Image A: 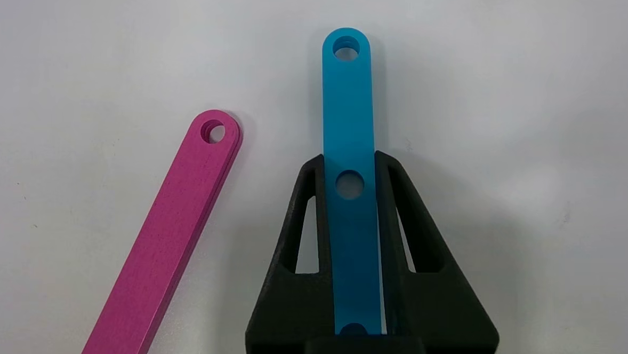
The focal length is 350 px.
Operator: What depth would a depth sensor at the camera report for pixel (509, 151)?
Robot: 124mm
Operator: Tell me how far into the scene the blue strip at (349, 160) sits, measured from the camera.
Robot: 121mm
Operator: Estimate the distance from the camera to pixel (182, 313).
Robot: 121mm
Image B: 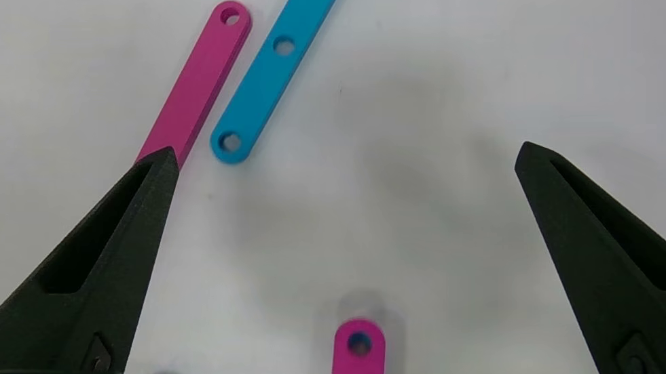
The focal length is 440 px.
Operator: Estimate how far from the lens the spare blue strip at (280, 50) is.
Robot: 202mm
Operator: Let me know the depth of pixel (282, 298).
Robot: 184mm
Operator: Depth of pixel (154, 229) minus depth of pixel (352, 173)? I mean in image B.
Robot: -85mm
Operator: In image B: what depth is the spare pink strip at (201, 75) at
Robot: 196mm
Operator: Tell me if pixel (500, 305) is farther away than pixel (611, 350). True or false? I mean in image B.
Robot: True
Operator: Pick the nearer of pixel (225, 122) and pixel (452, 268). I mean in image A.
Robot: Pixel (452, 268)
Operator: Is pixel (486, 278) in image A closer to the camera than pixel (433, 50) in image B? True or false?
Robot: True
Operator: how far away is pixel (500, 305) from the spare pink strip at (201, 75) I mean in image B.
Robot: 160mm
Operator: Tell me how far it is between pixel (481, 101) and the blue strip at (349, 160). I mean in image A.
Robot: 55mm
